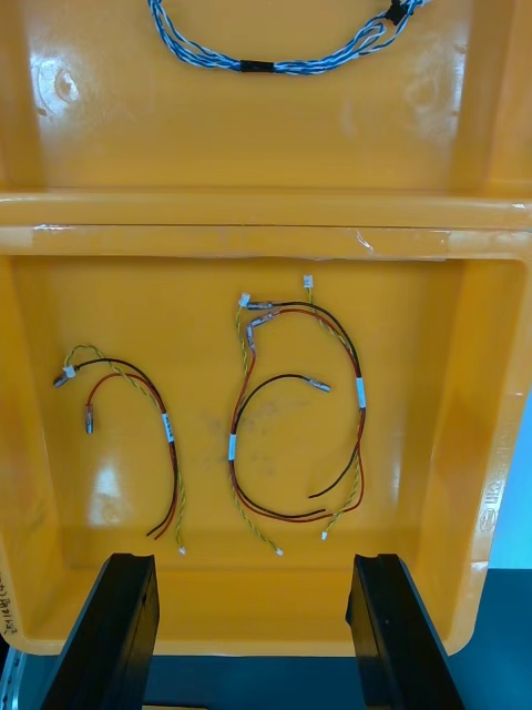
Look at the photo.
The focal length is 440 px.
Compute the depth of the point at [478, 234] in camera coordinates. 0.221 m
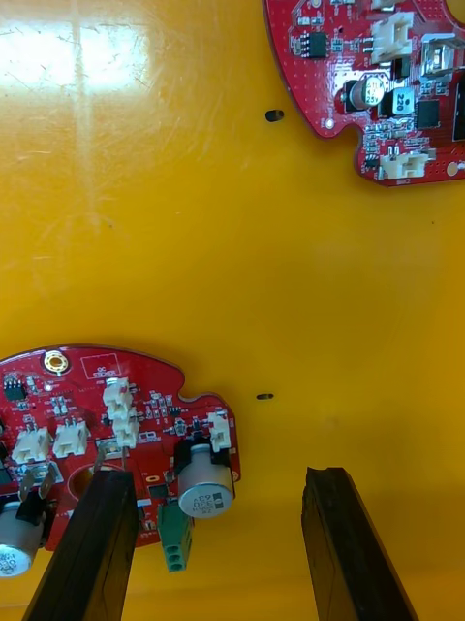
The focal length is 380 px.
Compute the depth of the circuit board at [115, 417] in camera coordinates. 0.103 m
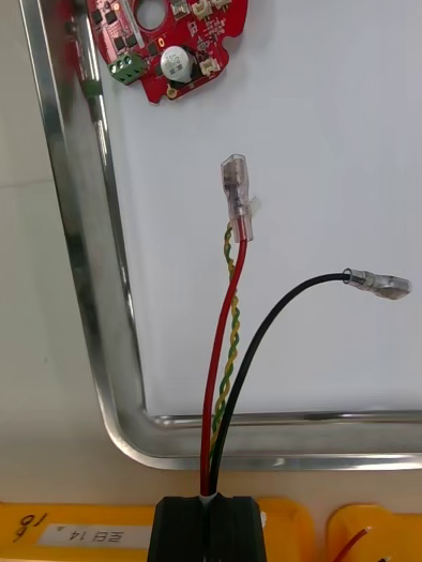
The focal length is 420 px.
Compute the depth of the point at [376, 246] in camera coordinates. 0.250 m
